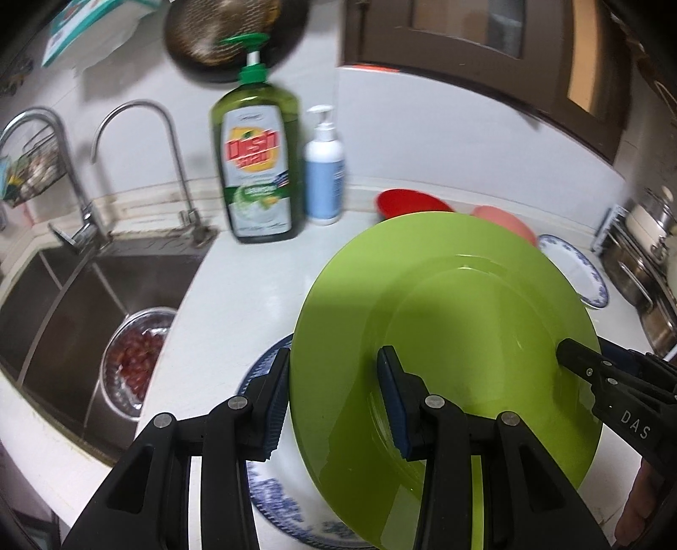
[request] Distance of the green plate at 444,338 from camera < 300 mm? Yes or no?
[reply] yes
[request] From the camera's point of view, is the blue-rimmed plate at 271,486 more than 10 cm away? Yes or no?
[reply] yes
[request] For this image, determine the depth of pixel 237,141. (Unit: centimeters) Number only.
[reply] 23.6
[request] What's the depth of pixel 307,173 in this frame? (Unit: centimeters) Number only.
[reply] 32.2
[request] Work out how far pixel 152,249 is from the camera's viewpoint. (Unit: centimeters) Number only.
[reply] 35.9
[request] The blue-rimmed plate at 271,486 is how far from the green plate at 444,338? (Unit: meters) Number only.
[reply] 0.162
